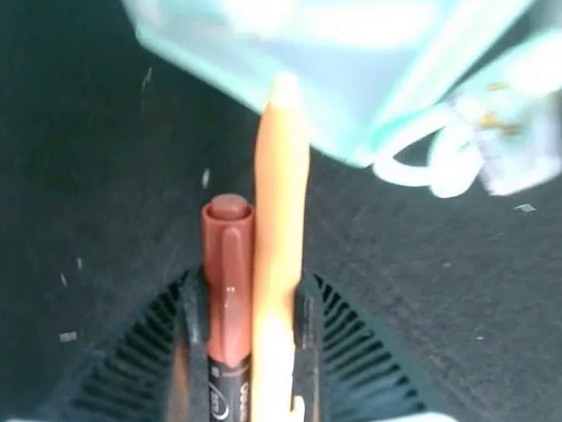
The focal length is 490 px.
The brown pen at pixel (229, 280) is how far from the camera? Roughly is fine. 13 cm.
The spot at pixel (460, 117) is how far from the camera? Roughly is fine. 27 cm.
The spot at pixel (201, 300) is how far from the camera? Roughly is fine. 13 cm.
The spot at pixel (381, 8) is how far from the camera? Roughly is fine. 26 cm.
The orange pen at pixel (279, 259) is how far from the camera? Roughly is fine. 13 cm.
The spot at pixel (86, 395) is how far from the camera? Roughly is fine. 9 cm.
